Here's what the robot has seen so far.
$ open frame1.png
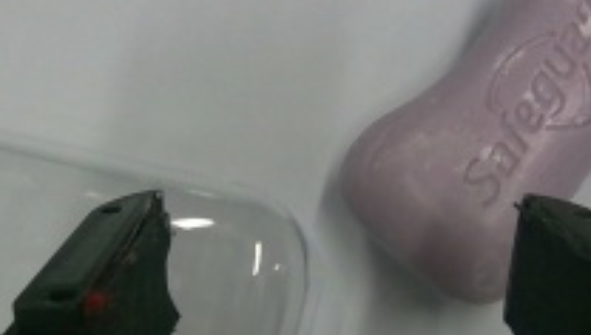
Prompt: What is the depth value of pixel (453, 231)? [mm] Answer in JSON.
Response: {"answer_mm": 131}

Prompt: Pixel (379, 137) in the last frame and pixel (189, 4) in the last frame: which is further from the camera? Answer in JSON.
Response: {"answer": "pixel (189, 4) in the last frame"}

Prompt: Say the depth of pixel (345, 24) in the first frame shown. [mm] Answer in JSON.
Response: {"answer_mm": 182}

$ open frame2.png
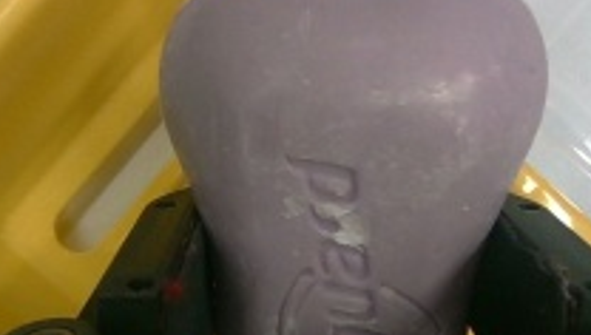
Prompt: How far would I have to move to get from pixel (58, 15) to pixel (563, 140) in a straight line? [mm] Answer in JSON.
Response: {"answer_mm": 109}

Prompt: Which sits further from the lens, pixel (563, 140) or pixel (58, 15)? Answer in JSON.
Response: {"answer": "pixel (563, 140)"}

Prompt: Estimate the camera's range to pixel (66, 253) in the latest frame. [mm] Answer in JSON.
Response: {"answer_mm": 125}

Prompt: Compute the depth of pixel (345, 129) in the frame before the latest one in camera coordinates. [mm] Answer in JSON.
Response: {"answer_mm": 173}

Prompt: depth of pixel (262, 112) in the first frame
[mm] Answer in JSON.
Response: {"answer_mm": 178}

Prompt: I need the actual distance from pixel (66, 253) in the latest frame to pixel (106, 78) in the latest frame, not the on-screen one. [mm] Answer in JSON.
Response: {"answer_mm": 37}

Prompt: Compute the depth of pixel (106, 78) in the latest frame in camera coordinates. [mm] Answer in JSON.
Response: {"answer_mm": 124}

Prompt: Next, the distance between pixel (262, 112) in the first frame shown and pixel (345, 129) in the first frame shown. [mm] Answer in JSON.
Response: {"answer_mm": 24}

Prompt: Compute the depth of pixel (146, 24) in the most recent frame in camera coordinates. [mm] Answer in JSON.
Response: {"answer_mm": 123}

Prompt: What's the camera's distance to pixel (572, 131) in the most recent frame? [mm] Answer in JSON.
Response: {"answer_mm": 141}

